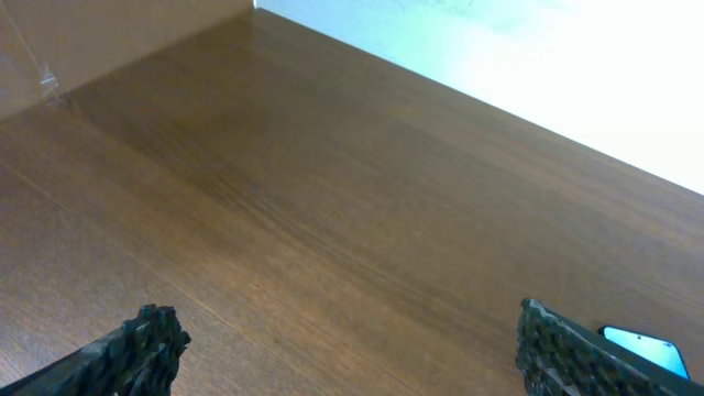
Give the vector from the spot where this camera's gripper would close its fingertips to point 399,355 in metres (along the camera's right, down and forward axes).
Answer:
(0.043, 0.107, 0.223)

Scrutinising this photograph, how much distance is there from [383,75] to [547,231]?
1.182ft

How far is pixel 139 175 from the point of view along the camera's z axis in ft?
1.33

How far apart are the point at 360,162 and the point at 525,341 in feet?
1.27

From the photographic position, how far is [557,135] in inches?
22.57

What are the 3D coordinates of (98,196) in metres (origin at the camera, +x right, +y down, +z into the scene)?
(-0.272, -0.003, 0.378)

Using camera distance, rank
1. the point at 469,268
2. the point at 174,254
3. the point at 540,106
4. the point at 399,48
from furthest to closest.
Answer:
the point at 399,48
the point at 540,106
the point at 469,268
the point at 174,254

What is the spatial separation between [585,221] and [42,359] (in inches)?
22.93

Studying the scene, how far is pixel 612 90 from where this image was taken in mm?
506

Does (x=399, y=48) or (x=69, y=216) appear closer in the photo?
(x=69, y=216)

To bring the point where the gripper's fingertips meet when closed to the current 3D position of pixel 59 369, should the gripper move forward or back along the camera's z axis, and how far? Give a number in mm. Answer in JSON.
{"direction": "back", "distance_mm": 35}

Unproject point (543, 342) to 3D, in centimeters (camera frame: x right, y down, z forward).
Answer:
(4.6, 3.4, 8.5)

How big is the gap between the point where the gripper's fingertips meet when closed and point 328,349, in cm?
23.9

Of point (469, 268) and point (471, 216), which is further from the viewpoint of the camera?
point (471, 216)

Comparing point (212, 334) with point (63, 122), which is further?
point (63, 122)

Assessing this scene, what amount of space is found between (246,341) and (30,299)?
0.19 meters

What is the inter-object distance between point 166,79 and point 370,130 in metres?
0.31

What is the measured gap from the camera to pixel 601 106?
1.721 ft

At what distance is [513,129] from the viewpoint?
22.34 inches

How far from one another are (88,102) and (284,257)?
13.95 inches

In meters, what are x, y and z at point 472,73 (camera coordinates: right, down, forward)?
(0.198, -0.208, 0.589)

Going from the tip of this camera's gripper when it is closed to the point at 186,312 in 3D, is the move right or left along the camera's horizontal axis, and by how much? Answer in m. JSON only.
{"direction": "left", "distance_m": 0.146}

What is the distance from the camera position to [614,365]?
0.07 m

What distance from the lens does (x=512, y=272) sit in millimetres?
393

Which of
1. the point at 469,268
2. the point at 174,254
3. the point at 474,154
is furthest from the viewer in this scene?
the point at 474,154

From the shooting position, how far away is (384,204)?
42.9 cm

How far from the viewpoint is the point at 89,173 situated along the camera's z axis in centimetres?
39.7
